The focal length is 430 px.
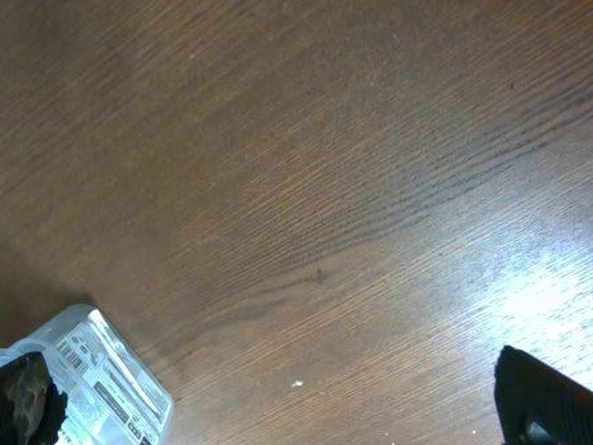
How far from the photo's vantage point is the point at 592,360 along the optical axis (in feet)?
1.027

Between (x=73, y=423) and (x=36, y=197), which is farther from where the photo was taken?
(x=36, y=197)

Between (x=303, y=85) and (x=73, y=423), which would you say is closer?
(x=73, y=423)

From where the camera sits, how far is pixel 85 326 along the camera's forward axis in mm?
274

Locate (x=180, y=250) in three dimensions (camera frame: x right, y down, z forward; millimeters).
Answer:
(-81, 20, 294)

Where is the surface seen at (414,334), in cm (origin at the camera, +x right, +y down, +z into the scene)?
(8.2, 7.8, 30.8)

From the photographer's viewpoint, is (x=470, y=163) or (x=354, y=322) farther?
(x=354, y=322)

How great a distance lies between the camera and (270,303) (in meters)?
0.303

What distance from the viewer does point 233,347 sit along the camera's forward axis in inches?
12.24

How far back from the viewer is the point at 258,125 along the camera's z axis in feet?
0.905

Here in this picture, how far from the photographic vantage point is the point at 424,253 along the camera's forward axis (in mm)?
296

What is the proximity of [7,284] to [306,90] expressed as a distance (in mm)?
257

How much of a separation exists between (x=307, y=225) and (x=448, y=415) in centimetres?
17.5

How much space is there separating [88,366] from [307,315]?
0.482ft

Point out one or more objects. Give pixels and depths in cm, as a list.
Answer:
- printed label (109, 379): 26.2 cm

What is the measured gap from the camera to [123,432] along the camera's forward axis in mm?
247

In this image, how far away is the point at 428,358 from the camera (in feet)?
1.026

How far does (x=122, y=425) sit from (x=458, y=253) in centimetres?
24.0
